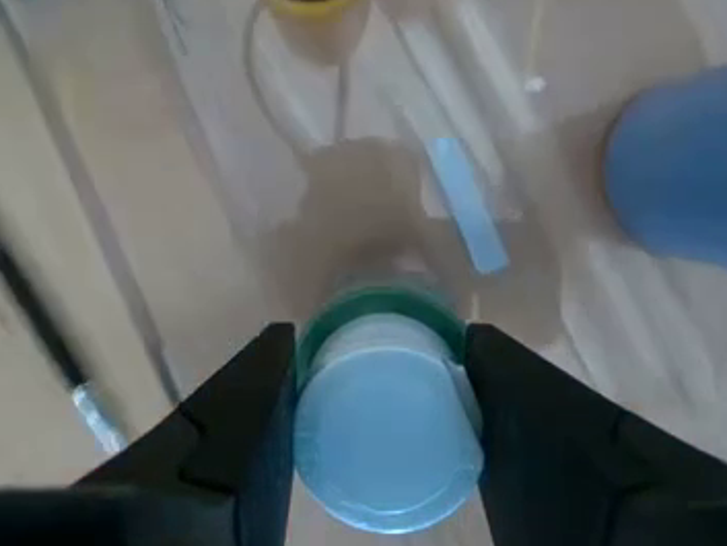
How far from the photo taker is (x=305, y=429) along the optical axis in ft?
0.298

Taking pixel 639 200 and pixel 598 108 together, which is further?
pixel 598 108

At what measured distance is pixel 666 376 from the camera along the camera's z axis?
19.9 centimetres

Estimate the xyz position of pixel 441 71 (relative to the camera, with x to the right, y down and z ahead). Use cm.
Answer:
(2.2, -5.7, 18.8)

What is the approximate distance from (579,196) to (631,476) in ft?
0.459

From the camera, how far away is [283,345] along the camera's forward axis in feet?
0.316

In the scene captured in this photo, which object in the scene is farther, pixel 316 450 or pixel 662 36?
pixel 662 36

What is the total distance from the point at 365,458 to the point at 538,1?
14.7 cm

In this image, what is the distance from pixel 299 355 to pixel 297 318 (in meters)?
0.094

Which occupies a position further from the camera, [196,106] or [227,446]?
[196,106]

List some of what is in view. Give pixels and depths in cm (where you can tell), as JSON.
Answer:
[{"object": "clear plastic container", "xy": [470, 184]}, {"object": "white cap", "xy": [377, 429], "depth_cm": 9.1}]

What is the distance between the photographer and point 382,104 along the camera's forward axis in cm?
18.9

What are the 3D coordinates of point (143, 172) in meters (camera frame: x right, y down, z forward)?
(-0.065, -0.030, 0.191)

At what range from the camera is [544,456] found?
76 millimetres

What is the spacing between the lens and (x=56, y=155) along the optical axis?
190mm

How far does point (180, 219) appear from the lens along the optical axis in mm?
193

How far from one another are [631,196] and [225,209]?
0.359ft

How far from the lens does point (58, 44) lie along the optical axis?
18.6 centimetres
